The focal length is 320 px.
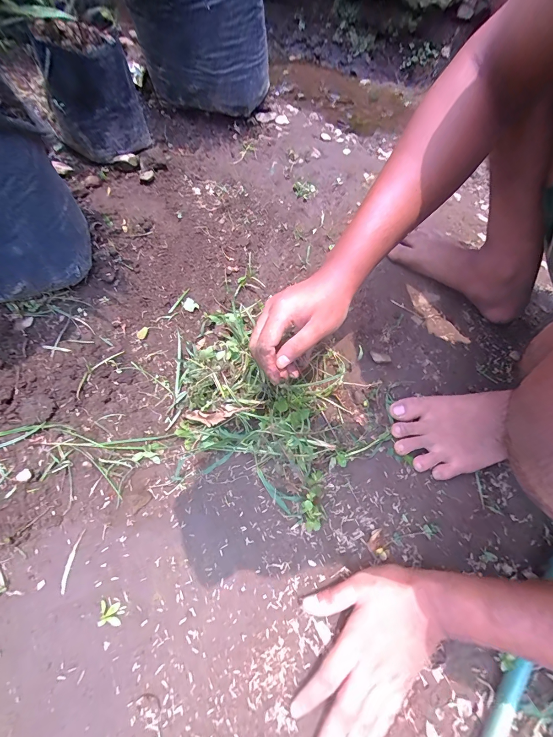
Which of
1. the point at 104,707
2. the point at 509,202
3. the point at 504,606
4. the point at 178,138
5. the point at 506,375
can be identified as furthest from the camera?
the point at 178,138

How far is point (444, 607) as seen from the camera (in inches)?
11.82

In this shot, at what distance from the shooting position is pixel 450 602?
298 millimetres

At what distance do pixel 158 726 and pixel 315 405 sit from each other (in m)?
0.365

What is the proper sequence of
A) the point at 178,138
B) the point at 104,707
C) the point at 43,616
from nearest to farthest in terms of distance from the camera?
the point at 104,707, the point at 43,616, the point at 178,138

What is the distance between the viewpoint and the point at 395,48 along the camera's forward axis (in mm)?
1059

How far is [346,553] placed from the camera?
38.0 cm

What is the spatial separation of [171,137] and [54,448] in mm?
649

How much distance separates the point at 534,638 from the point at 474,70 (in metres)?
0.492

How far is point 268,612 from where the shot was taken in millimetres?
347

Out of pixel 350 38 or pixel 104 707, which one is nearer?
pixel 104 707

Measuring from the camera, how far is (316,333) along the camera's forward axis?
0.343 m

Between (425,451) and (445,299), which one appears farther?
(445,299)

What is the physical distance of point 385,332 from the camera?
526 millimetres

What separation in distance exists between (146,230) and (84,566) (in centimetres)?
52.5

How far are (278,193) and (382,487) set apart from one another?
591mm

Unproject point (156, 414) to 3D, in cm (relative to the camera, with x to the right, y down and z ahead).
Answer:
(-17.3, 6.6, 45.6)

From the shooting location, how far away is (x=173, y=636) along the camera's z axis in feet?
1.090

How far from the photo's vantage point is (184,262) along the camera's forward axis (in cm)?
57.5

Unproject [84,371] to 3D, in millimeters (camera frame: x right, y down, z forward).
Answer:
(-284, 4, 467)

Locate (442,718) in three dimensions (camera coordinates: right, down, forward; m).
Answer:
(0.165, 0.349, 0.315)

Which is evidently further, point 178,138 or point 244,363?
point 178,138

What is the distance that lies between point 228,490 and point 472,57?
0.512 meters
